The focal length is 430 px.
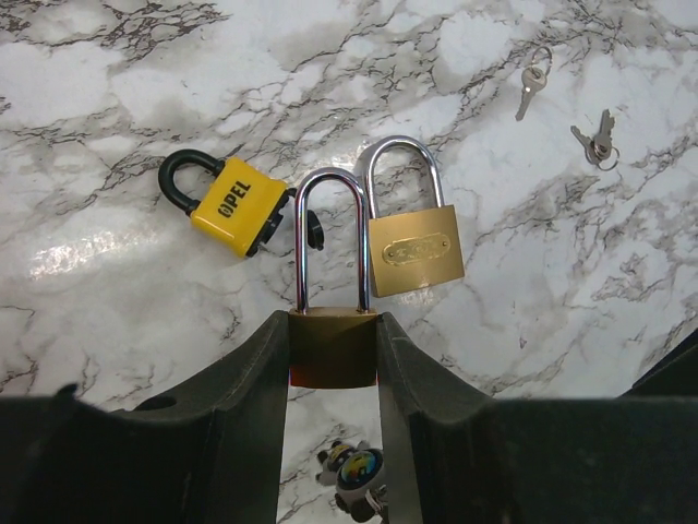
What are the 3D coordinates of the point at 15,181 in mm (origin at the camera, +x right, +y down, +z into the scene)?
(-169, -43, 212)

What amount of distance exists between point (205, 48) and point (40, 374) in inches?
7.78

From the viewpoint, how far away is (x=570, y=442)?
1.24 inches

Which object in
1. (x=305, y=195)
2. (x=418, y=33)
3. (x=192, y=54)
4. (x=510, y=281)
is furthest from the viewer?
(x=510, y=281)

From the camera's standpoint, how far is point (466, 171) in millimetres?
307

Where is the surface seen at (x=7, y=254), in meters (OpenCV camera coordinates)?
(-0.173, -0.006, 0.212)

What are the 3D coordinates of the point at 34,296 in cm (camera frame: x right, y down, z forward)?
(-16.3, 1.5, 21.6)

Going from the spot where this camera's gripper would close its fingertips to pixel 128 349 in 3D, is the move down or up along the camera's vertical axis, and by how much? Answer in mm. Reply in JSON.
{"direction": "down", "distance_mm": 27}

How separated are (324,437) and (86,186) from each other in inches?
7.94

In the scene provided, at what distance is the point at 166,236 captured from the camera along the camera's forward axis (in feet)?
0.780

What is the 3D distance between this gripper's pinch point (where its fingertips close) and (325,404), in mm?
143

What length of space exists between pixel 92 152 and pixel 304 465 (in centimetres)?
22.0

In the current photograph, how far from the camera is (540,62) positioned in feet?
1.078

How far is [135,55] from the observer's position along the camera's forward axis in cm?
23.0

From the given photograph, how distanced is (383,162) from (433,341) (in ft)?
0.421

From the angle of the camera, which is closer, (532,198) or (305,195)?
(305,195)

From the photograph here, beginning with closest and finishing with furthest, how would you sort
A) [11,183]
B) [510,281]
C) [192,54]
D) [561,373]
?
[11,183] < [192,54] < [510,281] < [561,373]

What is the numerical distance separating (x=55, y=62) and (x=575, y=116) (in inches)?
14.05

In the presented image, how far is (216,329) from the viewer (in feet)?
0.816

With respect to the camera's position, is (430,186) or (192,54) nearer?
(192,54)

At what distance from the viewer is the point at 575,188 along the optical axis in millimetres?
345

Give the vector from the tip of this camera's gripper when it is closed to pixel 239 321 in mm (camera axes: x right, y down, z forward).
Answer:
(-60, 13, 104)

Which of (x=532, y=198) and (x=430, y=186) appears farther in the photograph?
(x=532, y=198)

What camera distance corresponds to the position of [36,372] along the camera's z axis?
21.7 cm

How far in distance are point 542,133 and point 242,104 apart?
0.228 metres

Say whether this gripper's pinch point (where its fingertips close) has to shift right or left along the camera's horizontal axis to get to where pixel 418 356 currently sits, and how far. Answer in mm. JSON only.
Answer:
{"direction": "right", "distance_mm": 22}

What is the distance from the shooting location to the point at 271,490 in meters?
0.108
